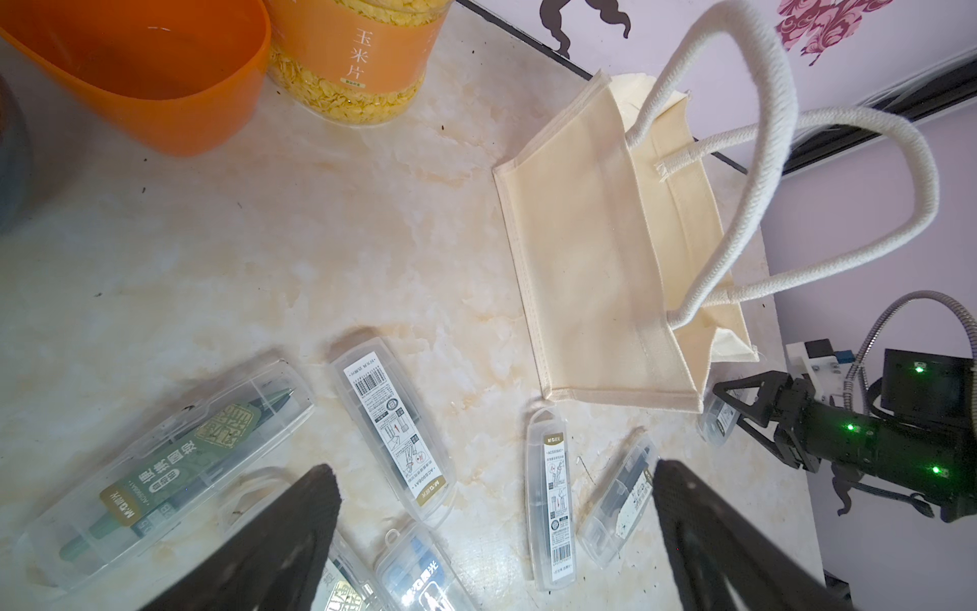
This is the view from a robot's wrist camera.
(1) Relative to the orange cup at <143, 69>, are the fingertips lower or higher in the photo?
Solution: lower
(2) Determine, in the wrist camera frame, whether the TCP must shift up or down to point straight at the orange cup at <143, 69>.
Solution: up
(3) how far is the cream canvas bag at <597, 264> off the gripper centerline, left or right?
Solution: 8.4 cm right
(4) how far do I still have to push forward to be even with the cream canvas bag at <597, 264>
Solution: approximately 18.8 cm
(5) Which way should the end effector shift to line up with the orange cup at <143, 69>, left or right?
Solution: left
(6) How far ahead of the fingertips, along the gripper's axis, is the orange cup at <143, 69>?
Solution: approximately 20.8 cm
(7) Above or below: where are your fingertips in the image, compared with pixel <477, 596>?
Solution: above
